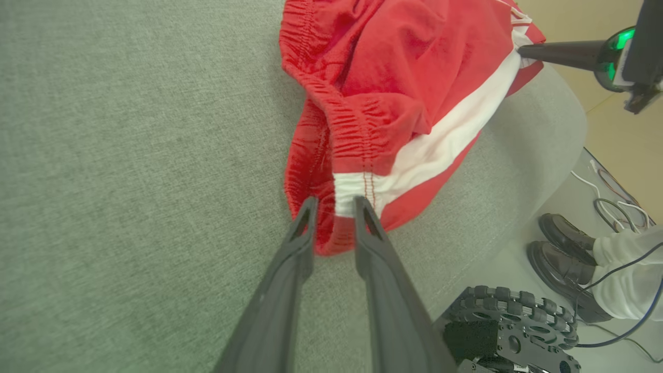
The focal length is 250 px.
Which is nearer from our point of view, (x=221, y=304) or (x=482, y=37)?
(x=221, y=304)

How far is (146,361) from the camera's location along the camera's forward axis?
0.098 meters

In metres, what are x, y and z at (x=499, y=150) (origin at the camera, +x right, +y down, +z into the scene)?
(0.167, -0.047, 0.248)

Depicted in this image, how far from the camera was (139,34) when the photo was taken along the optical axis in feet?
0.507

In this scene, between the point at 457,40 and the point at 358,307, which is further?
the point at 457,40

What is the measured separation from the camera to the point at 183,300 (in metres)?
0.110

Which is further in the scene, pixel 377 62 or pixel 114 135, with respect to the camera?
pixel 377 62

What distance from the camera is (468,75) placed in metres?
0.189

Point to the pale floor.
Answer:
(568, 205)

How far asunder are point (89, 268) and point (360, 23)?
191mm

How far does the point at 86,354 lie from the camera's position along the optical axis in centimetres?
9.1

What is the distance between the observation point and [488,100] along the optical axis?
0.634ft

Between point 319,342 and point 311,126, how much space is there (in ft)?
0.377

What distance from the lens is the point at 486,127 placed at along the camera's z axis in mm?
252

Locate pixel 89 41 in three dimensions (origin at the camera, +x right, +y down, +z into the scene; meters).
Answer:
(-0.145, -0.093, 0.140)

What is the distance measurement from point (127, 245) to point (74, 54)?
0.120 metres

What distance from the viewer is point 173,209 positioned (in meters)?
0.121

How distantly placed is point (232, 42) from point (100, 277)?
167mm
